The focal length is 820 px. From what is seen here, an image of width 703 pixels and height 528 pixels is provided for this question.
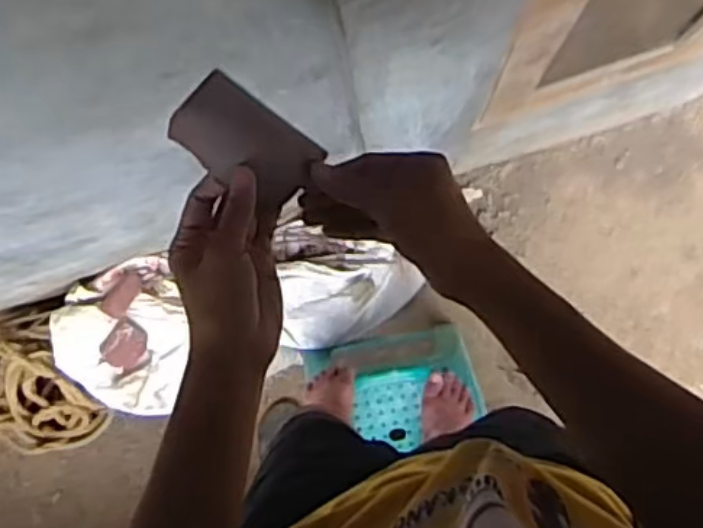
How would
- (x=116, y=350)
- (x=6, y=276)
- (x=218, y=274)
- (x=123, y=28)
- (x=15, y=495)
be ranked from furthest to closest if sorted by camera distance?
(x=15, y=495) → (x=116, y=350) → (x=6, y=276) → (x=123, y=28) → (x=218, y=274)

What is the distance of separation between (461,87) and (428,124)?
6.07 inches

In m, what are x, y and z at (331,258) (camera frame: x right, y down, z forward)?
(-0.041, -0.010, 1.621)

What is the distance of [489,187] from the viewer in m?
1.918

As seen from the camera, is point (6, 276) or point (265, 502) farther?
point (6, 276)

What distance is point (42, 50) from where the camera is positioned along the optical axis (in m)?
0.601

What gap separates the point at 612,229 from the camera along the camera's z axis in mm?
1918

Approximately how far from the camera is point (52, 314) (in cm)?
156.1

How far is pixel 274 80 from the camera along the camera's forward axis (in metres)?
0.831

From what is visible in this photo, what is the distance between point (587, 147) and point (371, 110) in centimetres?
114.0

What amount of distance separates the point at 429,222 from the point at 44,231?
2.483 ft

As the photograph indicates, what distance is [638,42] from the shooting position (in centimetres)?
208.2

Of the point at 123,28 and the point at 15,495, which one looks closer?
the point at 123,28

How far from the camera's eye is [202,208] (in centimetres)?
56.8

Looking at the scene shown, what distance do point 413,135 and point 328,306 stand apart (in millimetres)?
565

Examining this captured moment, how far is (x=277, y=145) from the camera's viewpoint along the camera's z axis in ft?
1.854

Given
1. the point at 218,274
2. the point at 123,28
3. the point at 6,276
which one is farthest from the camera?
the point at 6,276

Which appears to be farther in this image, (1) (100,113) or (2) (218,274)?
(1) (100,113)

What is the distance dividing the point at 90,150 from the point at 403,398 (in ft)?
2.632

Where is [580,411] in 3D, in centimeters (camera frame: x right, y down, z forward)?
(14.6, 9.4, 52.1)

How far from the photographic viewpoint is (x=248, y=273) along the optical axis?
0.535m

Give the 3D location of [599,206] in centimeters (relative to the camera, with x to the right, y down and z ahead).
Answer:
(57.8, -13.3, 192.7)

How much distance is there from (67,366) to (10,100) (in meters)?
0.956
